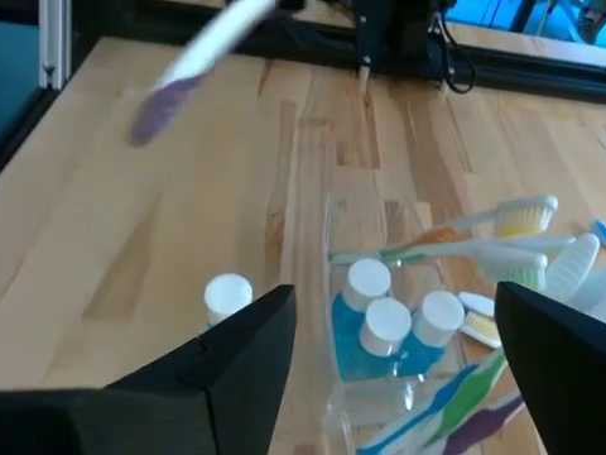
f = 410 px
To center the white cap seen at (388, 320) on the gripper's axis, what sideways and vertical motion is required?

1 mm to the right and 55 mm down

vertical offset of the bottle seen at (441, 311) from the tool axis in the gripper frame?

56 mm down

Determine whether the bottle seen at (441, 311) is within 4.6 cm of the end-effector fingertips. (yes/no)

no

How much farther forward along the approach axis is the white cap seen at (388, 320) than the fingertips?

72 mm

